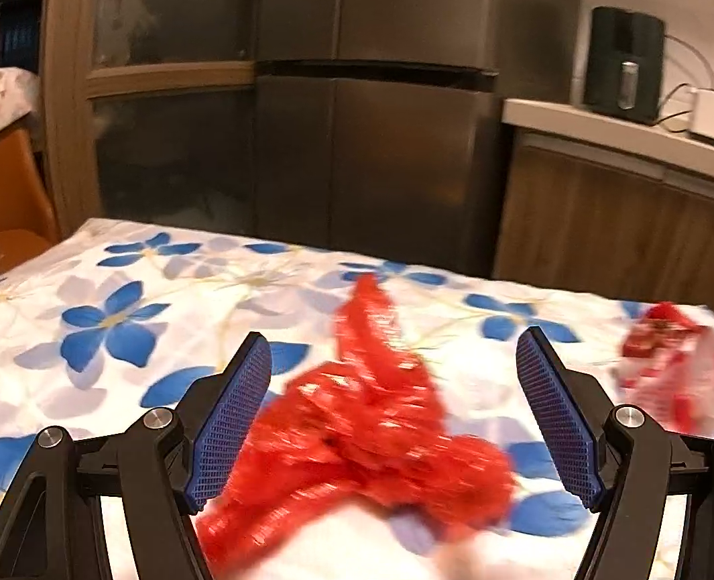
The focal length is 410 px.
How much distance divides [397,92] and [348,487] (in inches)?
29.45

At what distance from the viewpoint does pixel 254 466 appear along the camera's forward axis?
0.151 metres

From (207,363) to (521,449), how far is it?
0.625 ft

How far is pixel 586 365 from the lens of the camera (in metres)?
0.260

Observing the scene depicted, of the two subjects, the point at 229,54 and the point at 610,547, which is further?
the point at 229,54

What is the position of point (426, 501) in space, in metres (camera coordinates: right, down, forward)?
(0.026, 0.089, 0.152)

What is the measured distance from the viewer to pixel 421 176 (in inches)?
30.51

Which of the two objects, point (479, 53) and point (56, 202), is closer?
point (479, 53)

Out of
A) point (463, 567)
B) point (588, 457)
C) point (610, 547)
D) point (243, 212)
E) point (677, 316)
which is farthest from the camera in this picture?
point (243, 212)

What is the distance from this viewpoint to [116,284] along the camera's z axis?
12.29 inches

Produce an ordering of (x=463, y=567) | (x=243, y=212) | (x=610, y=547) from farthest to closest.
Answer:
1. (x=243, y=212)
2. (x=463, y=567)
3. (x=610, y=547)

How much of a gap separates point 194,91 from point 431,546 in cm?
116.7

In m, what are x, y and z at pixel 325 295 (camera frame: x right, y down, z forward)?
(-0.025, 0.004, 0.328)

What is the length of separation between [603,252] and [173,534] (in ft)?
2.710

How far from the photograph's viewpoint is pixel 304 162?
39.10 inches

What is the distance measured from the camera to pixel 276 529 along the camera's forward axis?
14.3cm

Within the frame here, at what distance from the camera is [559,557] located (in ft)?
0.442

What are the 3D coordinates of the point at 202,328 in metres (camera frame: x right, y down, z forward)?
(-0.110, 0.029, 0.276)

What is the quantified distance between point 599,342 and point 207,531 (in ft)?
1.000

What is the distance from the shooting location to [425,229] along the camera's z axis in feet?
2.692

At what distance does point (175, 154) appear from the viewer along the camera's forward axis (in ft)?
3.393

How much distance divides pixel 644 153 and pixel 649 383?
56.8 centimetres

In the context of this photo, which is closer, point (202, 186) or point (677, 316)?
point (677, 316)
